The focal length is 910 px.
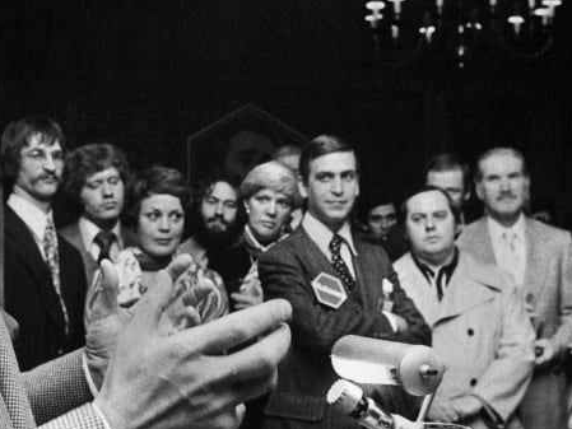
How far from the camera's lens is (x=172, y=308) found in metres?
1.10

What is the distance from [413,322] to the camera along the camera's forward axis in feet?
11.2

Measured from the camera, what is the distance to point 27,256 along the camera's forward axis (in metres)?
3.10

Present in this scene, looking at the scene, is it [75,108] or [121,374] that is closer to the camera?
[121,374]

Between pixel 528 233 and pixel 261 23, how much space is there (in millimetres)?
1311

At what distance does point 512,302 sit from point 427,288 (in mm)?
341

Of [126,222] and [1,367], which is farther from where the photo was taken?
[126,222]

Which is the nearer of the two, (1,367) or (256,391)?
(256,391)

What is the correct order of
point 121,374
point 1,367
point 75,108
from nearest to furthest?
point 121,374, point 1,367, point 75,108

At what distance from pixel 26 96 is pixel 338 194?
120 cm

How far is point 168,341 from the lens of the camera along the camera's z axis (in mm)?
967

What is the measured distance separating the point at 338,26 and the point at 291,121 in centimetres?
41

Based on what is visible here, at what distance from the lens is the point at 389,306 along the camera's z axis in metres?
3.43

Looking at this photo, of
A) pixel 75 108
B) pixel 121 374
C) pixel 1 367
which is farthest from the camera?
pixel 75 108

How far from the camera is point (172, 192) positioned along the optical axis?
3313mm

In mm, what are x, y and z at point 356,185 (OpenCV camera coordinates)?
(263, -111, 3484)

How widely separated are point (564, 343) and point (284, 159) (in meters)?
1.29

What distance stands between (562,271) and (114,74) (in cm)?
187

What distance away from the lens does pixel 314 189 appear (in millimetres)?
3455

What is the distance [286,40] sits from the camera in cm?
344

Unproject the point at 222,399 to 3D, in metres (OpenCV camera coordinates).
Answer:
(-0.07, 0.20, 0.99)

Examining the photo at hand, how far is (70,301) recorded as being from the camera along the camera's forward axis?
3122mm

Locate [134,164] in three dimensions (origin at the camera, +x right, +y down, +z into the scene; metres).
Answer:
(-0.55, -0.18, 3.27)
